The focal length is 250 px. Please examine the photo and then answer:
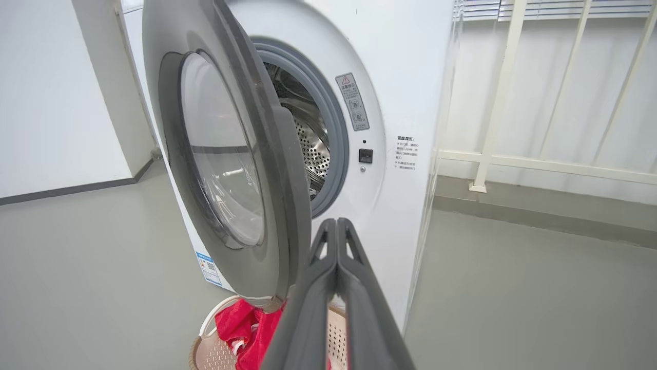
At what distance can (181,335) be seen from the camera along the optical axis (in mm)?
619

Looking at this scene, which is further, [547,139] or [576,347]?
[547,139]

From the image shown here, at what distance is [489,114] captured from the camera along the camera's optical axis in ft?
3.325

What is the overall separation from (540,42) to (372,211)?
0.999 metres

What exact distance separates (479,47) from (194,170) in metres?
1.076

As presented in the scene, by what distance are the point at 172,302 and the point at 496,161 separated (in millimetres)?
1266

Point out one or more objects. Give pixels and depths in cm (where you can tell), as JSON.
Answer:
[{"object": "door", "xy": [226, 153]}, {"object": "white wall", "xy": [57, 103], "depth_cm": 135.1}, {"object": "white railing", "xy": [539, 164], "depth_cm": 98.6}, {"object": "steel drum", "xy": [308, 139]}]

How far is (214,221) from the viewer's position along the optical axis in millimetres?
506

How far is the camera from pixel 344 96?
14.20 inches

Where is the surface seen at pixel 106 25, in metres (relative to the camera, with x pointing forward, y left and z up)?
(1.328, 1.200, 0.884)

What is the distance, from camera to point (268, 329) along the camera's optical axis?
0.481m

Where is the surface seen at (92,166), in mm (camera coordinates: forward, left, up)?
(1517, 1430, 122)

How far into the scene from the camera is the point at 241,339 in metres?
0.494

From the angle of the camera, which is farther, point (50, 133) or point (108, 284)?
point (50, 133)

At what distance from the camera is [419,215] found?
0.367 meters

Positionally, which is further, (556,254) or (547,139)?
(547,139)

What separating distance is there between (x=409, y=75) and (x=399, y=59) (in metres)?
0.023

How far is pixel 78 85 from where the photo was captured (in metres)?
1.343
